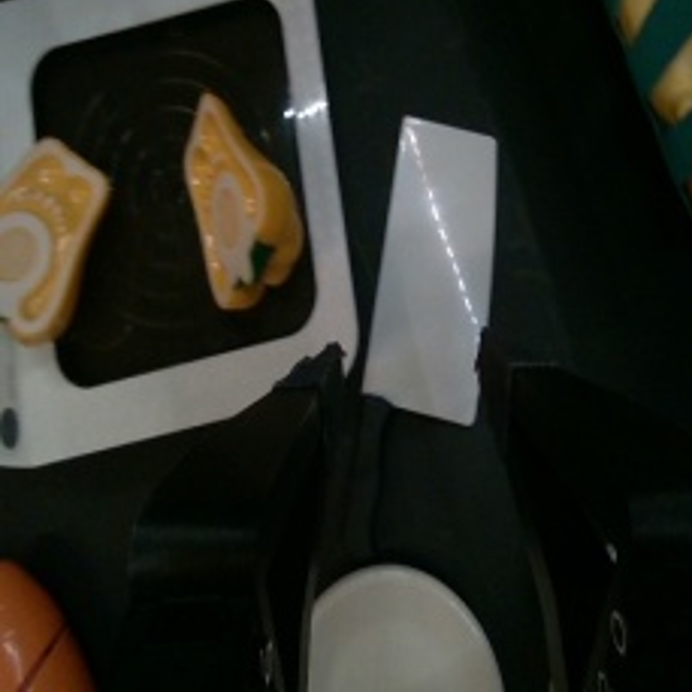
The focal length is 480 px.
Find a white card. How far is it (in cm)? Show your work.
Location: (439, 267)
Endpoints: (383, 263), (491, 279)
Span in pixels = sqrt((491 - 383)**2 + (279 - 263)**2) = 109 px
Actual span ~ 4.7 cm
Depth = focal length * actual span / span in pixels = 480 * 4.7 / 109 = 20.7 cm
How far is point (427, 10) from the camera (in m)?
0.221
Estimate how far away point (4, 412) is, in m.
0.193
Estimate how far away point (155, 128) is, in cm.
20.7
